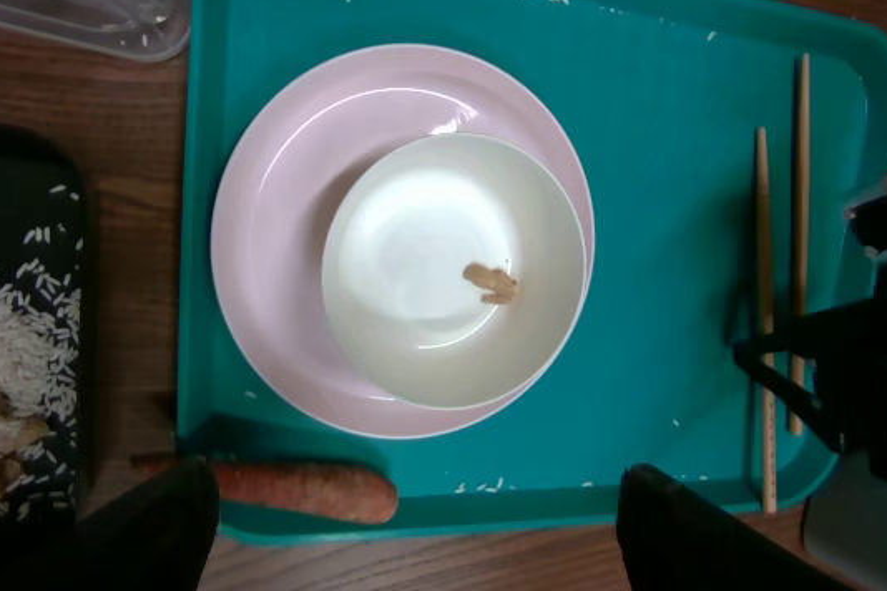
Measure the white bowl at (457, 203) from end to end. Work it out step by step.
True size ≈ 12.4 cm
Endpoints: (454, 135), (454, 407)
Apparent size = 407 - 135 = 272 px
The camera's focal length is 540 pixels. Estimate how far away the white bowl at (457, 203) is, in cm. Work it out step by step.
Distance = focal length * true size / apparent size = 540 * 12.4 / 272 = 24.6 cm
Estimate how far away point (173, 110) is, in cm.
24.3
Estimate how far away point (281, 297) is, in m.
0.26
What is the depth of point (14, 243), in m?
0.23
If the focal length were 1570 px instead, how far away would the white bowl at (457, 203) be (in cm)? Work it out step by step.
Distance = focal length * true size / apparent size = 1570 * 12.4 / 272 = 71.6 cm
